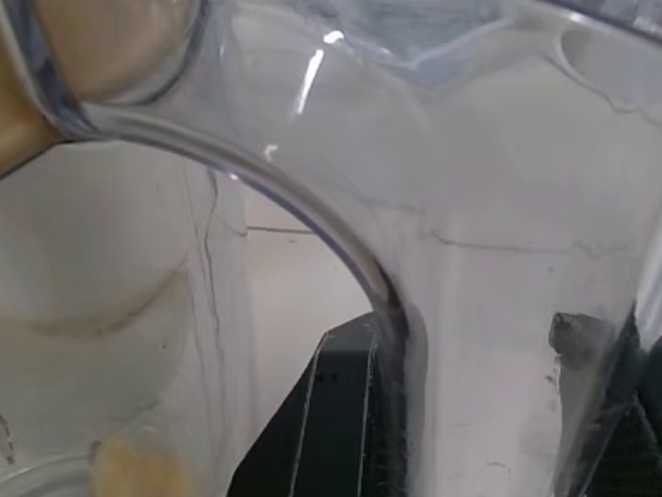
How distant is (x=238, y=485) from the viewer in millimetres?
62

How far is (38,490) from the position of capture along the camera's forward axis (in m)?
0.17

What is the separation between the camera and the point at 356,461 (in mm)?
63

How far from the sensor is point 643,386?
0.220 feet

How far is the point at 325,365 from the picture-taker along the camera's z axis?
0.07 m
